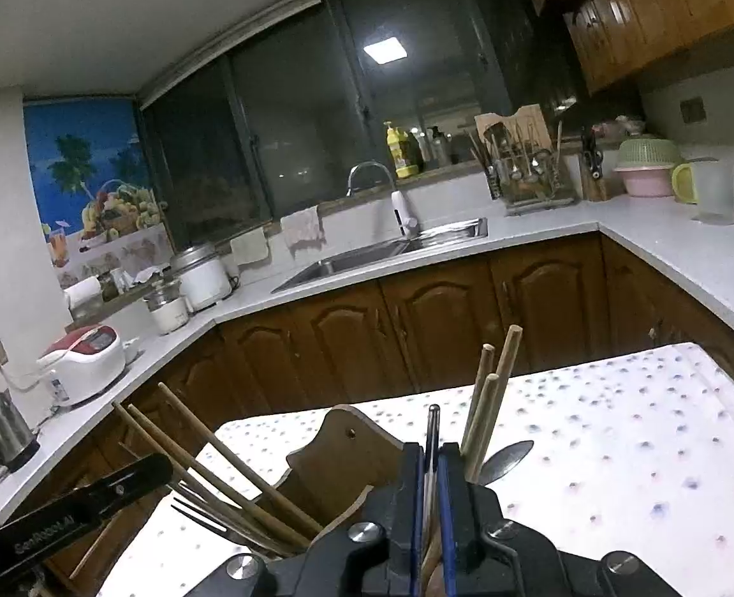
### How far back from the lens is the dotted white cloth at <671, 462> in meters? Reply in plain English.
Roughly 0.25 metres from the viewpoint.

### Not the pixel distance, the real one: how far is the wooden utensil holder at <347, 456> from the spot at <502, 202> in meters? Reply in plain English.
I'd say 1.40 metres.

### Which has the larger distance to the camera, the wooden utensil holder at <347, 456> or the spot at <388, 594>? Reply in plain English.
The wooden utensil holder at <347, 456>, I'd say.

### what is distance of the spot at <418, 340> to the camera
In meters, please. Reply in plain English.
Roughly 1.29 metres from the viewpoint.

